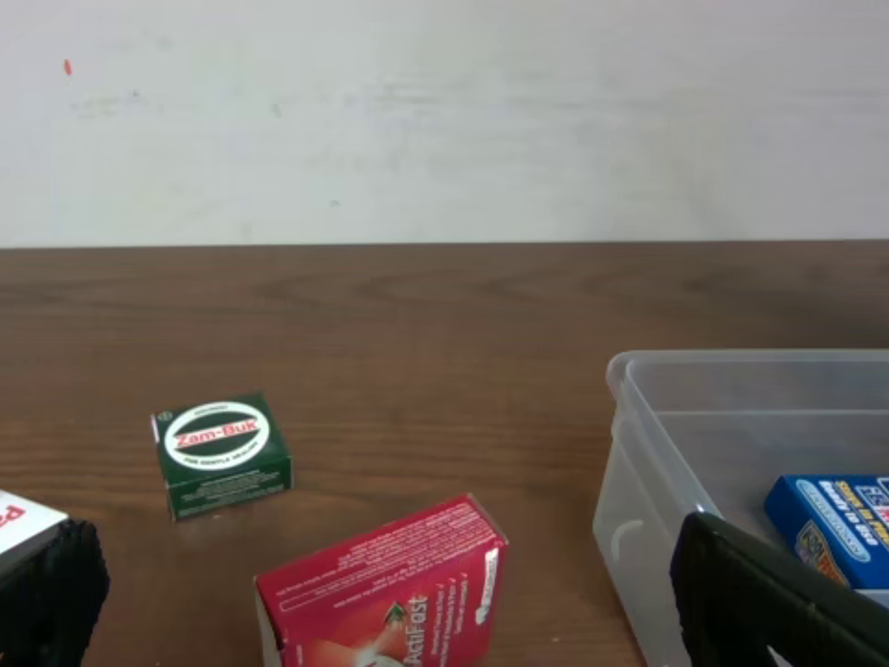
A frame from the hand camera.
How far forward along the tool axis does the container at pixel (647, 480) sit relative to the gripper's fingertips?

about 10.5 cm

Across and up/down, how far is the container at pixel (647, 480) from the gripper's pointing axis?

right by 10.1 cm, then down by 7.4 cm

